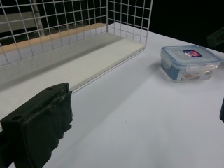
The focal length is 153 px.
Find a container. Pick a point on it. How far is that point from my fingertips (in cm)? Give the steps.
Where the fingertips would meet: at (145, 86), depth: about 11.2 cm
Container: at (189, 63), depth: about 31.7 cm
Forward = object depth - fingertip depth = 31.7 - 11.2 = 20.5 cm
Right of the fingertips: about 11.1 cm
Down from the fingertips: about -4.5 cm
Distance = sqrt(forward^2 + right^2 + down^2) = sqrt(20.5^2 + 11.1^2 + (-4.5)^2) = 23.7 cm
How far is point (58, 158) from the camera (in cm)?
18.5
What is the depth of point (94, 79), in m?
0.32
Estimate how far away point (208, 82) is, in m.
0.36
